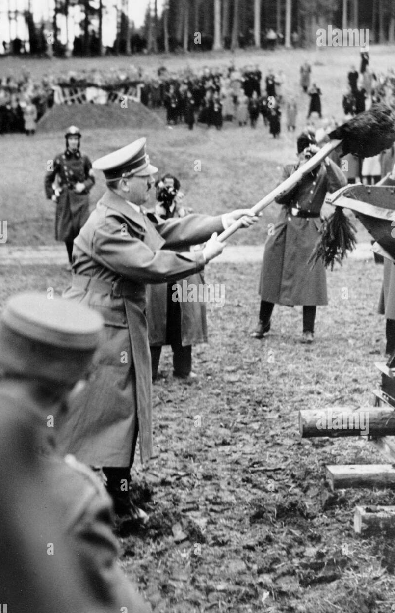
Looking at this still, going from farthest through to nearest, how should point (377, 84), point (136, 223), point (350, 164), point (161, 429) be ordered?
point (350, 164) → point (377, 84) → point (161, 429) → point (136, 223)

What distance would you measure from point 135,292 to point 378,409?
1613 mm

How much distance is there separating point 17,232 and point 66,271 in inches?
170

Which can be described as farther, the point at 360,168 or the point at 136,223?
the point at 360,168

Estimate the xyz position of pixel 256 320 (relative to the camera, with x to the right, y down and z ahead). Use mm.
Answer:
(655, 160, 9311)

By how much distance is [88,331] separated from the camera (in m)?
1.54

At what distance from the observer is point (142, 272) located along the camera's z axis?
12.7 ft

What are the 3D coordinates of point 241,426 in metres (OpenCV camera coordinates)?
(0.30, 0.83, 5.83)

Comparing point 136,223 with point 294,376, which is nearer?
point 136,223

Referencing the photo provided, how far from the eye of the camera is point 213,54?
19.7m

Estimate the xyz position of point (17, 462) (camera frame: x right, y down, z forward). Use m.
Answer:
(-0.30, 0.26, 1.40)

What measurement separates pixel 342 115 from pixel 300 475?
47.0 ft

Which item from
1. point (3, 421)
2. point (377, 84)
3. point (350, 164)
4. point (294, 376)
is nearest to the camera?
point (3, 421)

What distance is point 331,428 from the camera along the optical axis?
468 centimetres

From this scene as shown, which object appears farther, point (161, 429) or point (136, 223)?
point (161, 429)

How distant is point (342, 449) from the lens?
5.32 m

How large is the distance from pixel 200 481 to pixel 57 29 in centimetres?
1567

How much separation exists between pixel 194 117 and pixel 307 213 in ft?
40.7

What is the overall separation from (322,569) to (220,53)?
17381 mm

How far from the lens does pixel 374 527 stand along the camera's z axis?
3915mm

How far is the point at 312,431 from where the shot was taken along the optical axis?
4718 millimetres

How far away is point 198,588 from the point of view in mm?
3681

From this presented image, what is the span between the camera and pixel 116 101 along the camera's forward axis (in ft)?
66.1
